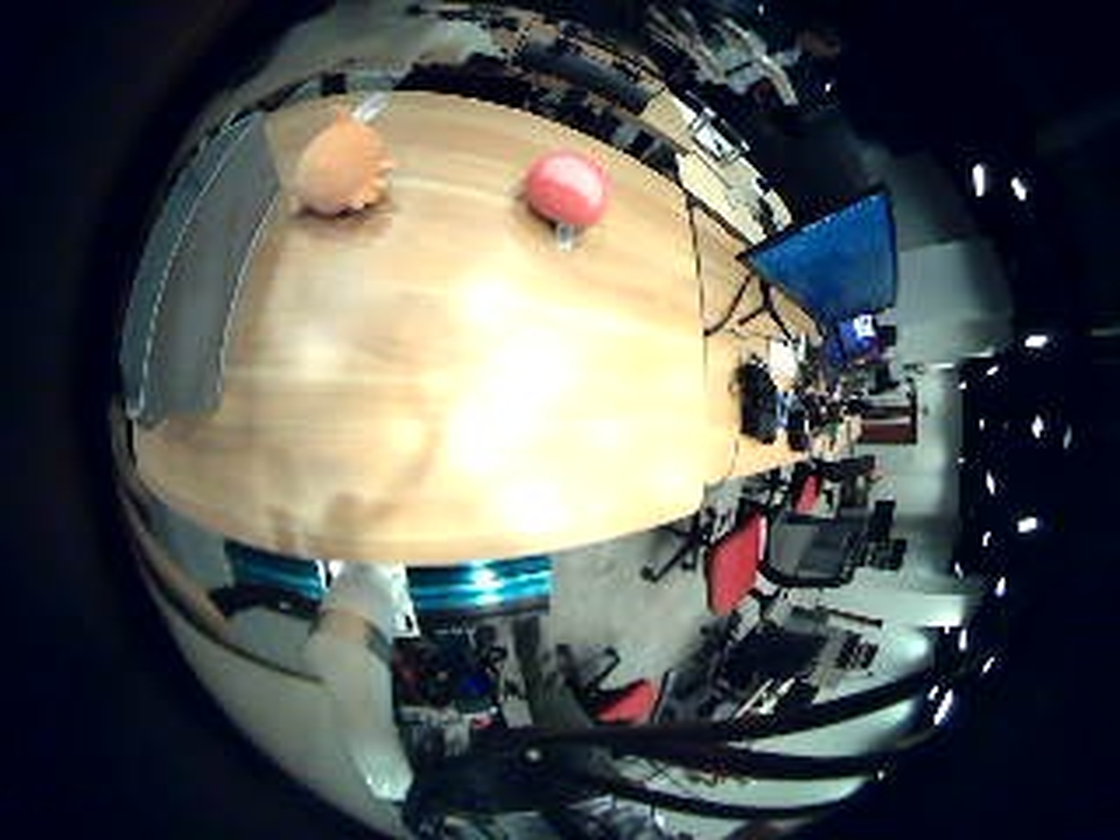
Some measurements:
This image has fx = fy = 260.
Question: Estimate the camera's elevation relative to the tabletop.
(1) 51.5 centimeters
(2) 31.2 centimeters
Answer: 2

